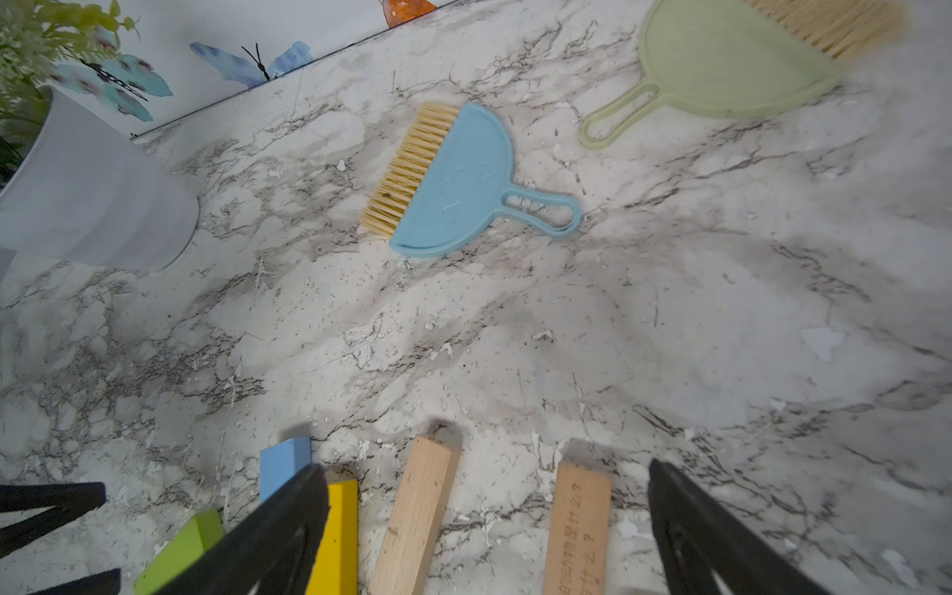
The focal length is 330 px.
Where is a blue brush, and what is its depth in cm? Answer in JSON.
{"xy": [452, 184], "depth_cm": 24.3}
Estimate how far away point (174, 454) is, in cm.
26.2
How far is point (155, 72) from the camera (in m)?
0.417
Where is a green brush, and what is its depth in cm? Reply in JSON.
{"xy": [722, 63], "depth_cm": 20.1}
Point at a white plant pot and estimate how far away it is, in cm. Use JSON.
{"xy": [88, 189], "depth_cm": 25.6}
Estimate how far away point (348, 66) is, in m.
0.342
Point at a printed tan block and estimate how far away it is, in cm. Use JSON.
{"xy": [576, 526], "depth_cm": 15.3}
